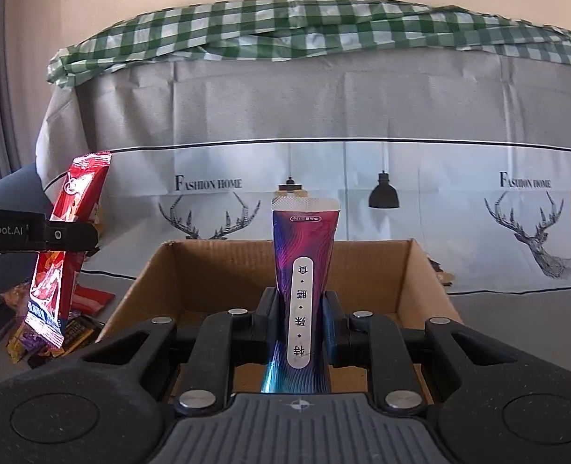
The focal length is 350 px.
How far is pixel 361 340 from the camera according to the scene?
0.091 metres

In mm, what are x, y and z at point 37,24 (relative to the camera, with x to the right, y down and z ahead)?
(-745, -595, 695)

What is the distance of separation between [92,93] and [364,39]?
543mm

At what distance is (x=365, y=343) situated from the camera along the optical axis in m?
0.090

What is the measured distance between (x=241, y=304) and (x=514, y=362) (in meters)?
0.375

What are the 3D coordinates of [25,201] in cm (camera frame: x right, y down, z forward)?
(-45.2, -4.6, 48.3)

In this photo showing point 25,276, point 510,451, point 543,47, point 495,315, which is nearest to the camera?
point 510,451

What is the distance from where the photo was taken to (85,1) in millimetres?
670

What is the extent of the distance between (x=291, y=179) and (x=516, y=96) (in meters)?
0.487

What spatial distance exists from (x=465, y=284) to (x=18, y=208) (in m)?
0.741

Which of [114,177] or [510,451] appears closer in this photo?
[510,451]

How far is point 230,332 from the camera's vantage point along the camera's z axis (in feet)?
0.292

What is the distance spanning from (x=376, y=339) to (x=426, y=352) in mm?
15

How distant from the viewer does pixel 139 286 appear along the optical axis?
31.2 centimetres

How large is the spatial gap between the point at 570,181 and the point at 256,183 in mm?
652

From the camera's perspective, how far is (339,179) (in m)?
0.612

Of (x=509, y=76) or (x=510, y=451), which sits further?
(x=509, y=76)

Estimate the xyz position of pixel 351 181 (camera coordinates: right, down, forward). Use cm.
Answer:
(11.8, -9.0, 61.0)

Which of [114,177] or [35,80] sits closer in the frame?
[114,177]

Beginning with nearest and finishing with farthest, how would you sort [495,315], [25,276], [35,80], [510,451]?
[510,451], [495,315], [25,276], [35,80]

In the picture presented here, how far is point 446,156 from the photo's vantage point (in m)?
0.586

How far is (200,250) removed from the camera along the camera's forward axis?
38.3cm

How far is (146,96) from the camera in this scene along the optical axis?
23.83 inches
